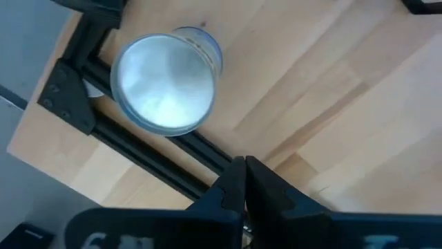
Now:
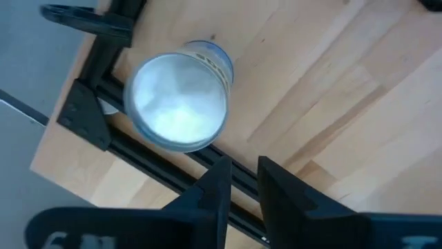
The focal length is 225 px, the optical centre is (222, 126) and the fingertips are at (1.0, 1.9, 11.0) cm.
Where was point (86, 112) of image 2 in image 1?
[69, 94]
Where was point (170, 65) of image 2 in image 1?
[160, 47]
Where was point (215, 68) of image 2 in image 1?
[205, 54]
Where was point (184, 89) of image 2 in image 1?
[173, 73]
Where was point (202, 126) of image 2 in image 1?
[188, 113]
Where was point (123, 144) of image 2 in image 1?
[108, 129]
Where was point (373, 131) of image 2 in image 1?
[354, 126]
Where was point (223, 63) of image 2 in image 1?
[212, 51]
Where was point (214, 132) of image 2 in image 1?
[199, 118]
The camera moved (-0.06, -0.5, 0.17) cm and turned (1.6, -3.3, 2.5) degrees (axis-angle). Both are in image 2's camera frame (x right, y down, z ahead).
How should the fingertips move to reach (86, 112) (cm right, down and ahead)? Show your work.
In image 1: (69, 94)
Lens distortion: small
Without the rotation = (69, 94) rotated by (-1.6, 3.3, -2.5) degrees = (87, 108)
Shift in y = 108 − 112 = -4 px, too small to triangulate
Depth by eye ≈ 23.5 cm
Right of the camera ≈ -14.4 cm
Down from the camera ≈ -1.5 cm
From the fingertips = (right, down, depth) − fingertips = (-14.4, -1.5, 23.5) − (1.0, 1.9, 11.0) = (-15.4, -3.4, 12.5) cm
Between the fingers? no
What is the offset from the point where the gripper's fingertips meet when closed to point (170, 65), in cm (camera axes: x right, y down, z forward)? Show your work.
In image 1: (160, 47)
Lens distortion: small
Without the rotation = (160, 47) rotated by (-1.6, 3.3, -2.5) degrees = (171, 57)
Shift in y = 57 − 65 = -8 px, too small to triangulate
Depth by eye ≈ 13.7 cm
Right of the camera = (x − centre x) × depth / focal length = (170 − 222) × 13.7 / 225 = -3.2 cm
Down from the camera = (y − centre y) × depth / focal length = (65 − 126) × 13.7 / 225 = -3.7 cm
From the fingertips = (right, down, depth) − fingertips = (-3.2, -3.7, 13.7) − (1.0, 1.9, 11.0) = (-4.2, -5.6, 2.7) cm
Between the fingers? no
